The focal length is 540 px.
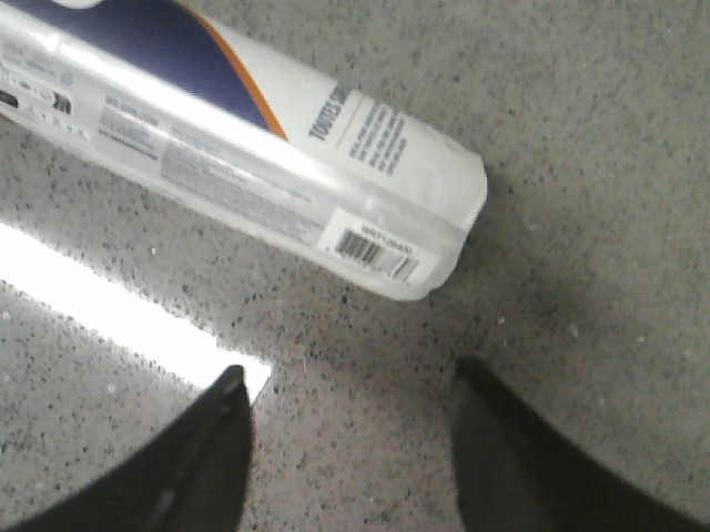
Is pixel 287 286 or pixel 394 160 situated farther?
pixel 287 286

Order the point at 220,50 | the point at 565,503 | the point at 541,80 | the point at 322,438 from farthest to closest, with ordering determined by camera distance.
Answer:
the point at 541,80 → the point at 322,438 → the point at 220,50 → the point at 565,503

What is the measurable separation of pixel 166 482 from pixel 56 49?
0.17 metres

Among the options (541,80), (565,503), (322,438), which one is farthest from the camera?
(541,80)

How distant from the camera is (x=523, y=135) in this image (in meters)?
0.28

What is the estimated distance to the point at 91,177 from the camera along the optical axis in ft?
0.85

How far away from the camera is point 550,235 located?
28.3 cm

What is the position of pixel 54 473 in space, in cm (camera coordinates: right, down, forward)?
(-13.6, 10.2, 25.3)

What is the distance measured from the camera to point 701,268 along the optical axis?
0.29 meters

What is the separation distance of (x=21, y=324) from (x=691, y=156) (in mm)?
346

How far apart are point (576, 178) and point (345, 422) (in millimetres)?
172

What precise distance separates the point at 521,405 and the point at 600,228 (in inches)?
8.67

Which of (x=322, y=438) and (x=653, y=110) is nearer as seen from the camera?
(x=322, y=438)

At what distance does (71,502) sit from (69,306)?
211mm

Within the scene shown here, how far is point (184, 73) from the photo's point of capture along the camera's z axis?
193mm

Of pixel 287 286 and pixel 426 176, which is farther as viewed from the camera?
pixel 287 286

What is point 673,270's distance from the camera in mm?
289

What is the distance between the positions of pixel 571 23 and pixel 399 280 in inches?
7.14

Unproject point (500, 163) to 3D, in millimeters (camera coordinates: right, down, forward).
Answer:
(77, -46, 282)

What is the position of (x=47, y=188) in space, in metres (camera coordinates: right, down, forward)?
(-0.143, -0.030, 0.258)

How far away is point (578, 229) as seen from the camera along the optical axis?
285 mm

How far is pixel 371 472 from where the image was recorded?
0.880 ft

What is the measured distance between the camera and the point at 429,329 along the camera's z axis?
0.900 ft
